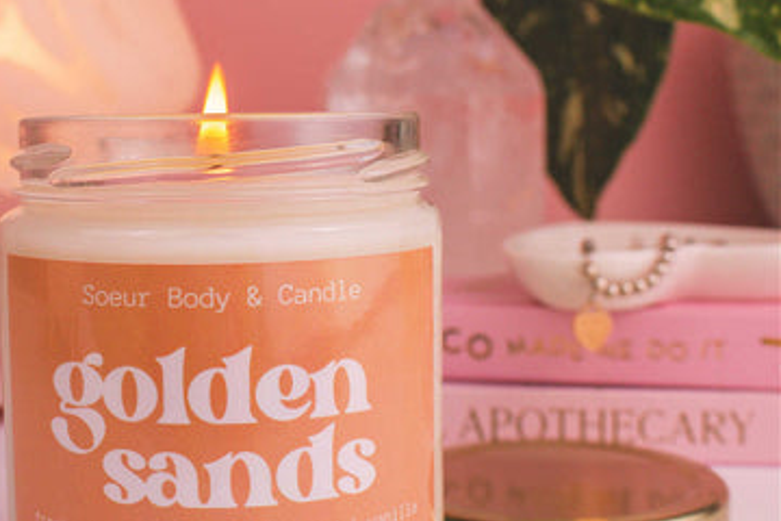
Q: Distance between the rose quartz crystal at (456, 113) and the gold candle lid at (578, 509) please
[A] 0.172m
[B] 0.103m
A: A
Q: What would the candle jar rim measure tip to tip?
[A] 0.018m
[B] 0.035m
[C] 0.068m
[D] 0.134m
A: C
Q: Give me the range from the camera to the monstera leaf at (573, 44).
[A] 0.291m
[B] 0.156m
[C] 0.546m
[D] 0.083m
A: C
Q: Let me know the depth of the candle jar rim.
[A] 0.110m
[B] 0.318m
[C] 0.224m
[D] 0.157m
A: B
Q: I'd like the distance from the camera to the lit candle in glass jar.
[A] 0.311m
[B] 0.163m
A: A
